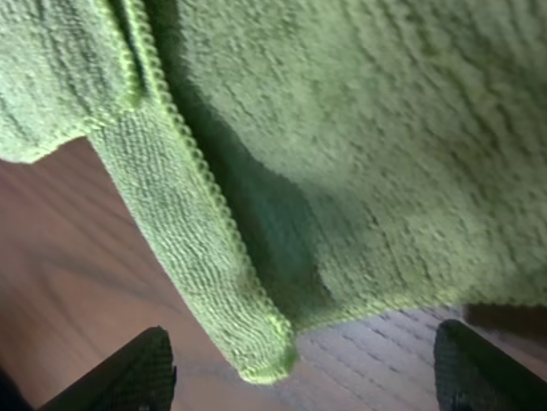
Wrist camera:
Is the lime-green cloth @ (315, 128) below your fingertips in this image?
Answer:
no
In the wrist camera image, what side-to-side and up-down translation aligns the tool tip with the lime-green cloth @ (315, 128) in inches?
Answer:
0.2 right; 1.9 up
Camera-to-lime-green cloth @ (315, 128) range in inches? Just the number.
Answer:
3.3
